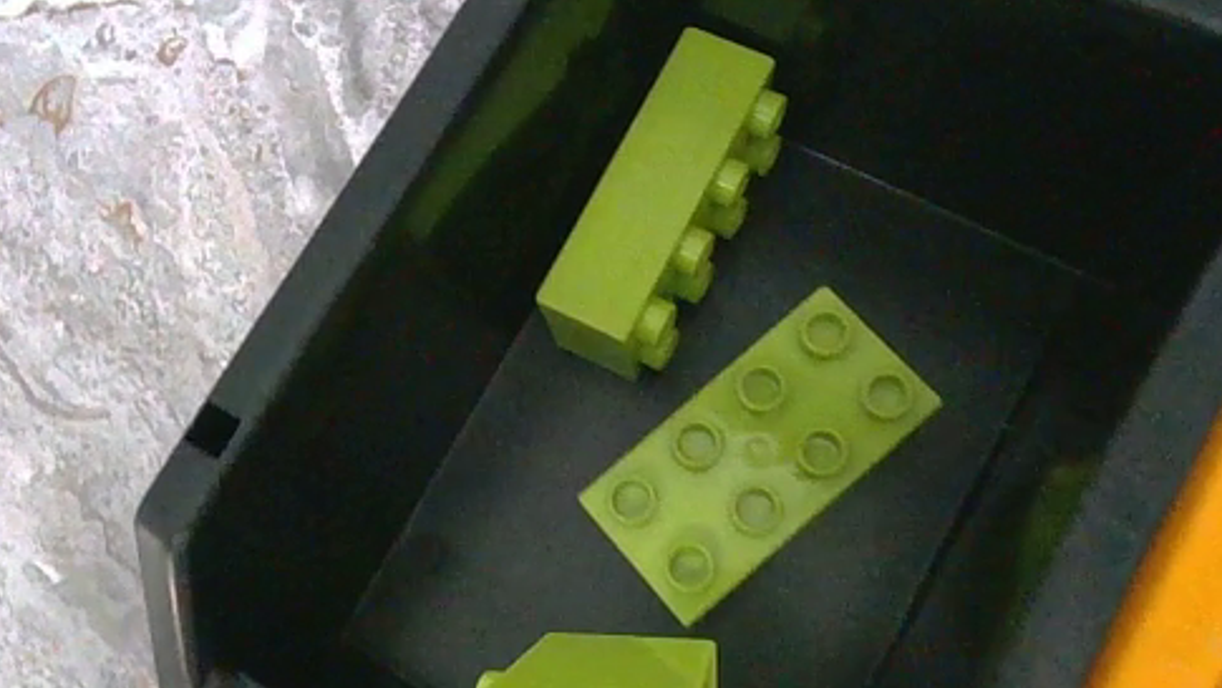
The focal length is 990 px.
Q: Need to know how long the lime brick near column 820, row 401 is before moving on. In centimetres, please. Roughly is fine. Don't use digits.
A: Six centimetres
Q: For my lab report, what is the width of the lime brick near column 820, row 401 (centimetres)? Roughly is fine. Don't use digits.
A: Three centimetres
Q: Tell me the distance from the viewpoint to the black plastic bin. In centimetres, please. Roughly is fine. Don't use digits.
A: Seventeen centimetres
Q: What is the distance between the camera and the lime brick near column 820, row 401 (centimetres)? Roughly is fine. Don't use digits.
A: Eighteen centimetres
